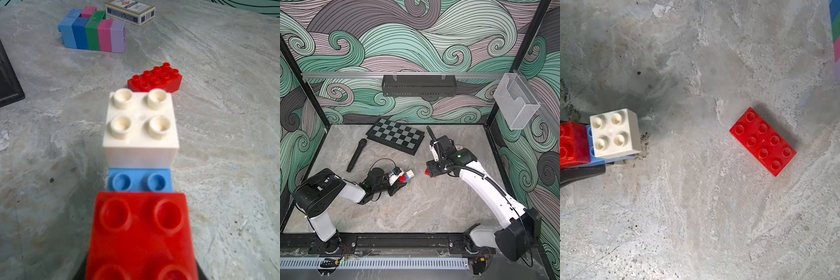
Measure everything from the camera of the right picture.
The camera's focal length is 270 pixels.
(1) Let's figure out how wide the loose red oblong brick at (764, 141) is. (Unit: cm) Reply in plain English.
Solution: The true width of the loose red oblong brick at (764, 141) is 3 cm.
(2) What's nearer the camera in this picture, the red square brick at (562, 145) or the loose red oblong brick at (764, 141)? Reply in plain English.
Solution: For the red square brick at (562, 145) versus the loose red oblong brick at (764, 141), closer to the camera is the red square brick.
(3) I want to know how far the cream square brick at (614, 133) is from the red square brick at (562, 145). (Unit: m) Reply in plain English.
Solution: The distance of the cream square brick at (614, 133) from the red square brick at (562, 145) is about 0.04 m.
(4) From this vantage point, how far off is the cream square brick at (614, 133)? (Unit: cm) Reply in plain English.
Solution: The cream square brick at (614, 133) sits 23 cm from the camera.
